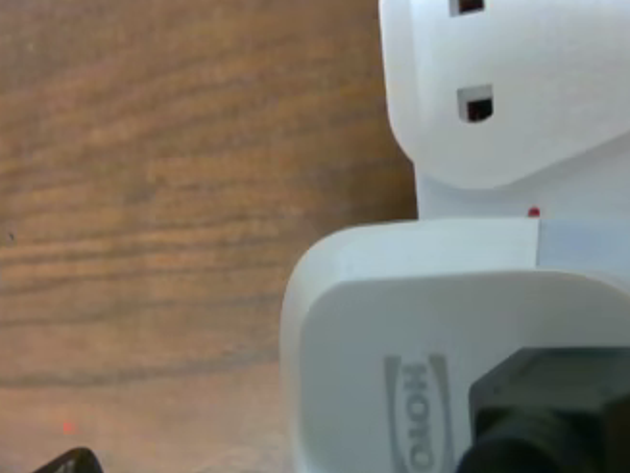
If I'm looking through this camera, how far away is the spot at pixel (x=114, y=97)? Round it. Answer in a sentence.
In this image, the depth of the spot at pixel (x=114, y=97) is roughly 7 inches.
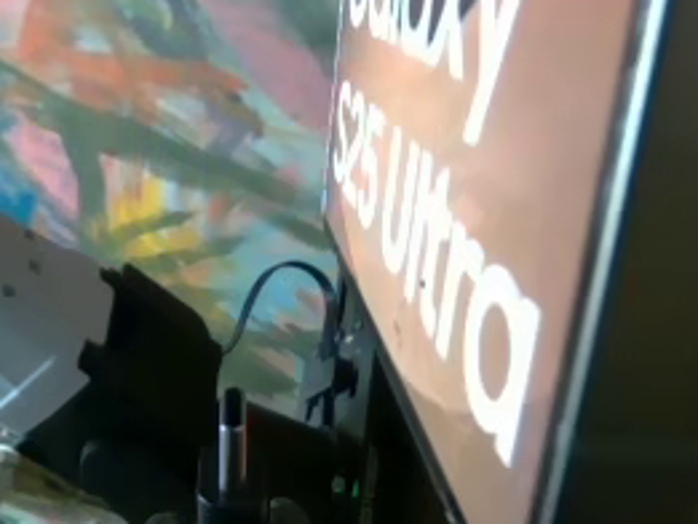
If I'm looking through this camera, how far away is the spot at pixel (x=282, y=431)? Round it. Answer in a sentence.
In this image, the depth of the spot at pixel (x=282, y=431) is roughly 16 inches.
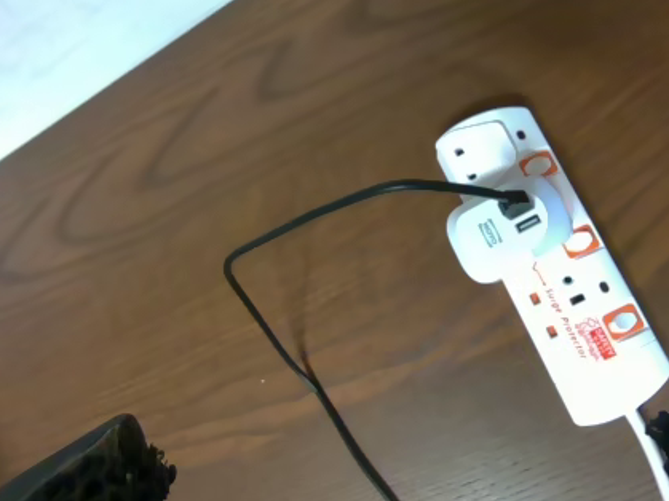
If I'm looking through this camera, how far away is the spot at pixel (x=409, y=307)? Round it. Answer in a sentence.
In this image, the depth of the spot at pixel (x=409, y=307) is roughly 15 inches.
